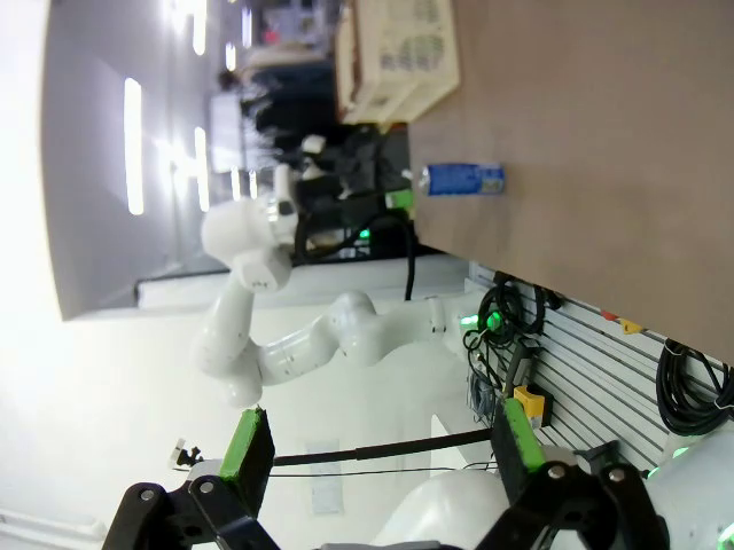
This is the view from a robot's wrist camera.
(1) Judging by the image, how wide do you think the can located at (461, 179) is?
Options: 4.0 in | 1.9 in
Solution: 1.9 in
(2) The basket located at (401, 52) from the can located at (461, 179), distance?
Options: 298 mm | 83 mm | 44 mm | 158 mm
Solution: 298 mm
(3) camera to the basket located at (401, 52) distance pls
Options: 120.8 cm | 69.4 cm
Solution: 69.4 cm
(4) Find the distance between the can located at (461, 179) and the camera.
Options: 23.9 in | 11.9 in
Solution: 23.9 in
